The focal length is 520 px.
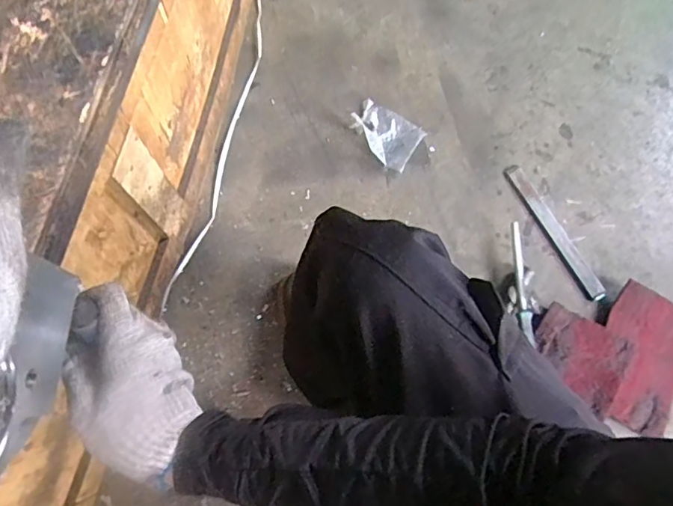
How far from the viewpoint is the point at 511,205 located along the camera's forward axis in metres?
0.880

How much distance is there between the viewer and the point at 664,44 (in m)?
0.951

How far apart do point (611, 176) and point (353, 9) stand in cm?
55.9

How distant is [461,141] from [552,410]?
634 millimetres

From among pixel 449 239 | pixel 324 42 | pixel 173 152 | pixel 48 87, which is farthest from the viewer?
pixel 324 42

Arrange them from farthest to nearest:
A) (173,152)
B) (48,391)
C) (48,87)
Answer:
(173,152) → (48,87) → (48,391)

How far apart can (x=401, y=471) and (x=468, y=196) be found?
0.654 metres

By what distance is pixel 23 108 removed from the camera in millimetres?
371

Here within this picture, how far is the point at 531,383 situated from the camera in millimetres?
378

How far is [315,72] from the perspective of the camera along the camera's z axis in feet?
3.124

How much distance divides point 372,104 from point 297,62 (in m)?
0.163

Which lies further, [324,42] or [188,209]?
[324,42]

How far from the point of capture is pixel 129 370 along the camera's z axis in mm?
337

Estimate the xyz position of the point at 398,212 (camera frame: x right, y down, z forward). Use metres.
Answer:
(0.106, -0.068, 0.880)

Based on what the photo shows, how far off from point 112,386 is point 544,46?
950mm

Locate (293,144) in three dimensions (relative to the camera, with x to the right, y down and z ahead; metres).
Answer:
(-0.075, -0.190, 0.906)

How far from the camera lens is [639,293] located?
2.599 ft

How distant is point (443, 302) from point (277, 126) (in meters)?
0.623

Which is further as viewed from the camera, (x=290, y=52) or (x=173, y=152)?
(x=290, y=52)

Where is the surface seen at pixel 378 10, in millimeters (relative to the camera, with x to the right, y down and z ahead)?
(79, -462, 989)

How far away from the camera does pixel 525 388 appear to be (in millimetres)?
373

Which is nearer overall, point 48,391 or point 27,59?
point 48,391

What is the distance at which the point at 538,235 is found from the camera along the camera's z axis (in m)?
0.860
